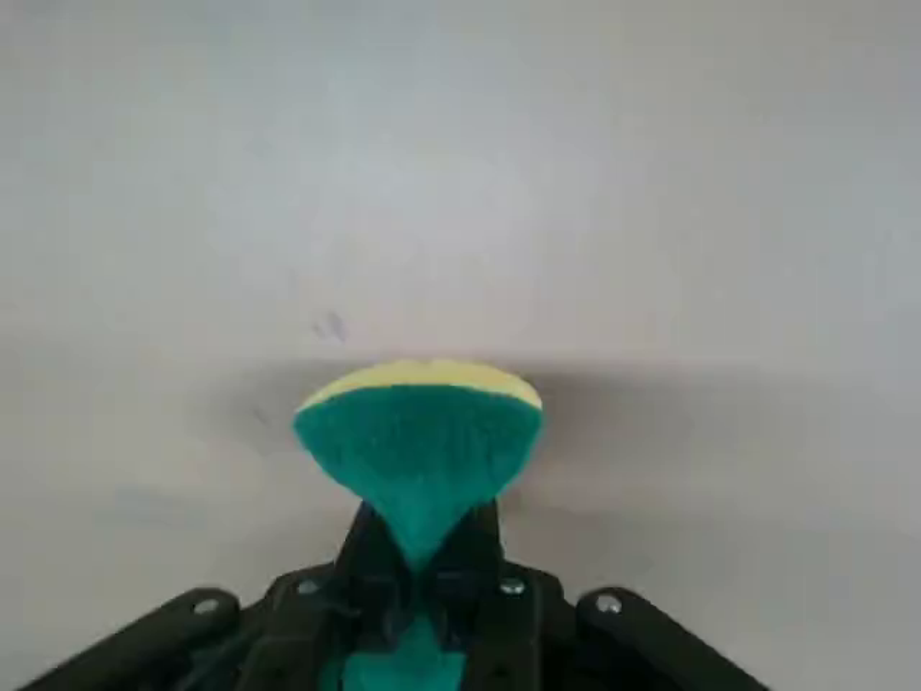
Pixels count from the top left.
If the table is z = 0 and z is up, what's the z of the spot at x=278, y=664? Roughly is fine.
5 inches
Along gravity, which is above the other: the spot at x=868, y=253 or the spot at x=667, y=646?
the spot at x=667, y=646
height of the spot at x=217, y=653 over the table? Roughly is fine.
4 inches
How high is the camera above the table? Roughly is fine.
7 inches
